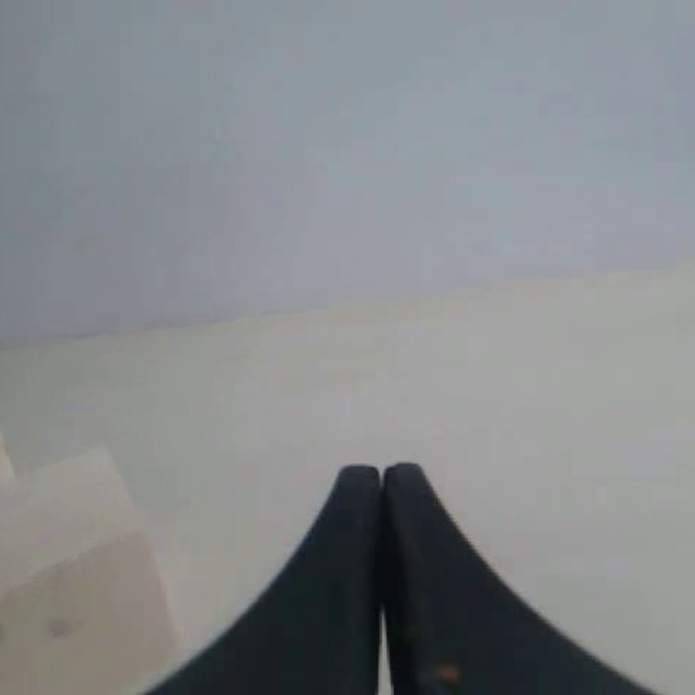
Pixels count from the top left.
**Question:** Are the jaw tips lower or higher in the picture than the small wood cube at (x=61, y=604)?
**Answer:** Higher.

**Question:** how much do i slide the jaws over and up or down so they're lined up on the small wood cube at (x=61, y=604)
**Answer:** 5.4 in left / 6.0 in down.

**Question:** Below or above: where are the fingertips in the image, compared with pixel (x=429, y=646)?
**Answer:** Above.

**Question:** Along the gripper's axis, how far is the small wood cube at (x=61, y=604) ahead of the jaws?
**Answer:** 6.0 in.

